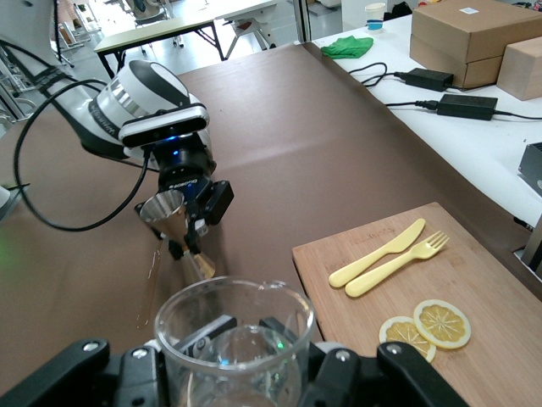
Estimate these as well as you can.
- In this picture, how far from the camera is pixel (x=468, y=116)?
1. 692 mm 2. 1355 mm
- 1
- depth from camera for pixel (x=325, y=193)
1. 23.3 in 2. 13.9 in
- 1
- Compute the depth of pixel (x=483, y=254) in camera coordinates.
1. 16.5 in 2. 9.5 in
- 1
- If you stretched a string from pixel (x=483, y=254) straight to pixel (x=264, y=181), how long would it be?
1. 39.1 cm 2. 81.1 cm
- 1
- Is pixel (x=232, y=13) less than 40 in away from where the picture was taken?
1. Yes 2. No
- 2
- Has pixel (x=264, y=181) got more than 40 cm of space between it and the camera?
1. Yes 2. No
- 1
